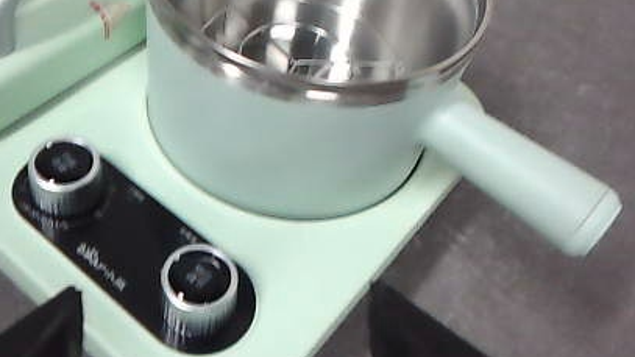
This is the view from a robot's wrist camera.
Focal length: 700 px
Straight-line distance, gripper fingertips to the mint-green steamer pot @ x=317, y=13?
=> 0.282 meters
